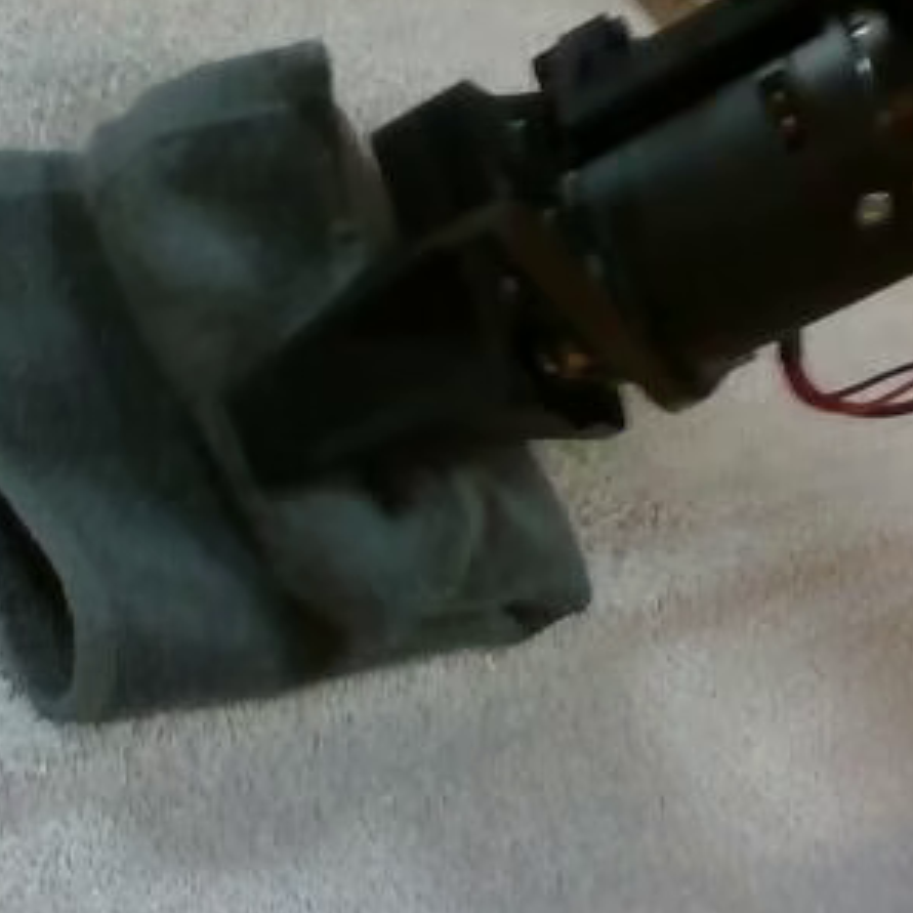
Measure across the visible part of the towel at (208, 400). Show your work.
Actual size ≈ 12.9 cm
Edge pixels: (96, 141), (327, 674)
Size in the image = √((327 − 96)² + (674 − 141)²) = 581 px
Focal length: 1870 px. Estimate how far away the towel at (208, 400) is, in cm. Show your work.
Distance from the camera = focal length × actual size ÷ size in the image = 1870 × 12.9 ÷ 581 = 41.5 cm
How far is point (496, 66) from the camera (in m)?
0.56
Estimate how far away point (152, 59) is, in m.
0.48
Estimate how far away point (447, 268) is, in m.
0.34
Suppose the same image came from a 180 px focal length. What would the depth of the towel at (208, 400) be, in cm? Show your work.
Distance from the camera = focal length × actual size ÷ size in the image = 180 × 12.9 ÷ 581 = 4.0 cm
